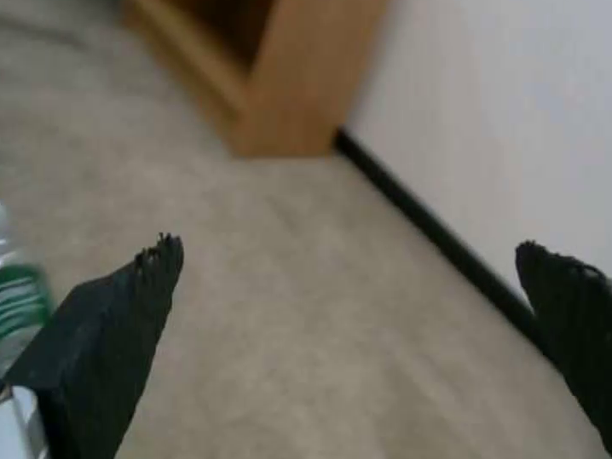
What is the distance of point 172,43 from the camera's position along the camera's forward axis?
854 mm

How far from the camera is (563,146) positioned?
800 mm

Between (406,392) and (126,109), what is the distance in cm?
55.9

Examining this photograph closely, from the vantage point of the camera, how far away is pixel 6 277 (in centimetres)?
30.9

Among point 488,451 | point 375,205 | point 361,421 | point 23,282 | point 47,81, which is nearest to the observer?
point 23,282

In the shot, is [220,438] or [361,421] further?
[361,421]

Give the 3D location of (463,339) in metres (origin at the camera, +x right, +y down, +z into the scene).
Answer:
(0.286, 0.151, 0.740)

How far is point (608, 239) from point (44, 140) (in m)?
0.943

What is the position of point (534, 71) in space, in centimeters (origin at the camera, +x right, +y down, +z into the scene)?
(45.5, -23.5, 82.0)

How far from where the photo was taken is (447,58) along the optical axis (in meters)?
0.909

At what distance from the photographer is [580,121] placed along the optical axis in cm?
78.2

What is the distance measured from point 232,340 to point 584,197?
28.07 inches

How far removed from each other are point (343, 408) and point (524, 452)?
0.316 meters

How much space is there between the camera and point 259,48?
108.4 centimetres

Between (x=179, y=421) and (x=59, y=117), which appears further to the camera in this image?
(x=59, y=117)

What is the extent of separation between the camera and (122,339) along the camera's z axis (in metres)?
0.090

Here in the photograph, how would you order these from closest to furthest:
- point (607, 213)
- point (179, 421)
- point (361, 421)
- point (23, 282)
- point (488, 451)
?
point (23, 282) → point (179, 421) → point (361, 421) → point (488, 451) → point (607, 213)

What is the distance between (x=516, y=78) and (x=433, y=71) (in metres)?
0.173

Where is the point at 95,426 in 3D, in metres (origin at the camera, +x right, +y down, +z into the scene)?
(-0.040, 0.028, 0.079)

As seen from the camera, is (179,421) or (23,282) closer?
(23,282)

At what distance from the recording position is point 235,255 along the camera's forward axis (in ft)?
1.904

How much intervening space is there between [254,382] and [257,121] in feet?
1.440

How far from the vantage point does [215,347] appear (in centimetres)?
44.8
